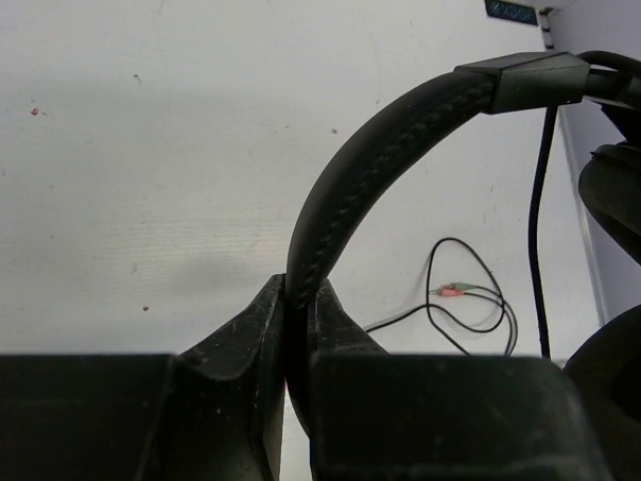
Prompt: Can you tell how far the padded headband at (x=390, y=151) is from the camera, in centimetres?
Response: Looks like 9.9 cm.

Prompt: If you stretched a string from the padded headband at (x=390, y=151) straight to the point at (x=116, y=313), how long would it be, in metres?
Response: Approximately 0.332 m.

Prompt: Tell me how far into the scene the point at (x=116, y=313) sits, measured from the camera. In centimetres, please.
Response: Looks like 35.5 cm.

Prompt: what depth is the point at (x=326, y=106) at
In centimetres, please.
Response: The camera is 46.8 cm from the point at (x=326, y=106).

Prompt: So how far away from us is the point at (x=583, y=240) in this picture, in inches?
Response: The depth is 24.4 in.

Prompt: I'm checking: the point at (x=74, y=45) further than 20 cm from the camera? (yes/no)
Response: yes

